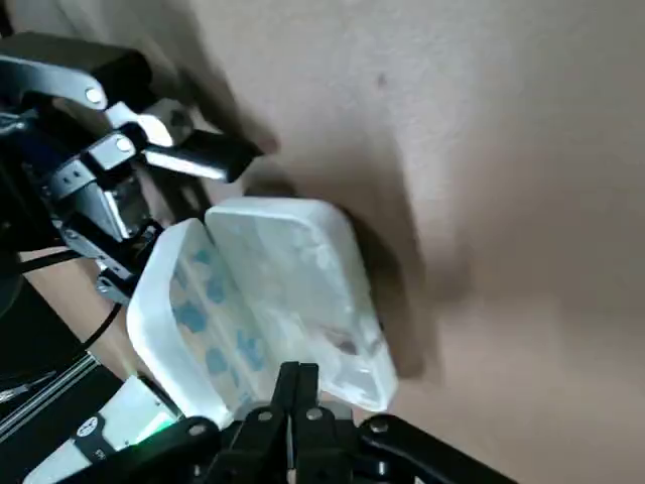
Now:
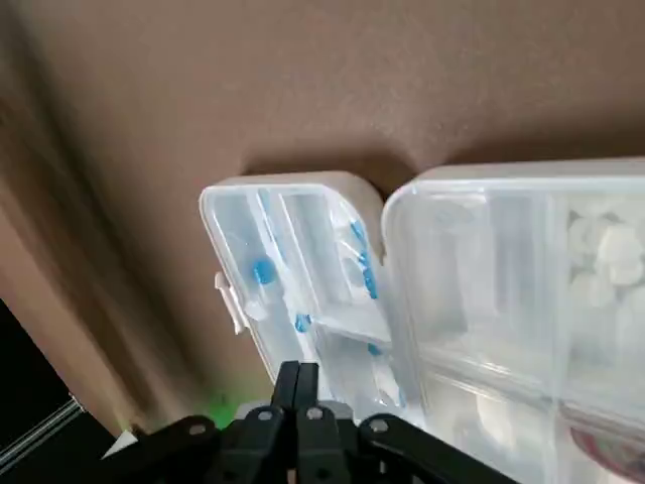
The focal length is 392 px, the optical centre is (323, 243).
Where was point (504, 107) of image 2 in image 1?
[254, 167]
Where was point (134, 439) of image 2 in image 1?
[138, 381]
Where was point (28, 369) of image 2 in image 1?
[47, 328]
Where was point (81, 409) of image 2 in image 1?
[96, 363]
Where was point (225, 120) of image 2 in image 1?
hidden
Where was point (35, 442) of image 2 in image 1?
[60, 389]
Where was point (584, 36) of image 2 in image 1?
[268, 142]
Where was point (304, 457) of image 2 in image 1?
on the gripper
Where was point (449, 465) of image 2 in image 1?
on the gripper
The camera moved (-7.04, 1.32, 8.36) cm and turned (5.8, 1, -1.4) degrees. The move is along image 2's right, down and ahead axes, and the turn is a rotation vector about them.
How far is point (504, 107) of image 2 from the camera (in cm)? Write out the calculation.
In image 1: (254, 167)
Lens distortion: small
With the camera's turn undone = (254, 167) rotated by (-5.8, -1, 1.4) degrees = (249, 206)
Shift in x = 249 - 504 = -255 px
Pixels from centre = 249 - 323 = -74 px
Depth = (focal length · move right - pixels from centre · move ahead) / shift = (392 · (-7.04) - (-74) · 8.36) / (-255) = (-2759.68 - (-618.64)) / (-255) = -2141.04 / (-255) = 8.4 cm
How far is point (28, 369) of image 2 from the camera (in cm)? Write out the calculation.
In image 1: (47, 328)
Lens distortion: small
With the camera's turn undone = (47, 328) rotated by (-5.8, -1, 1.4) degrees = (26, 365)
Shift in y = 365 - 369 = -4 px, too small to triangulate
Depth ≈ 106.5 cm
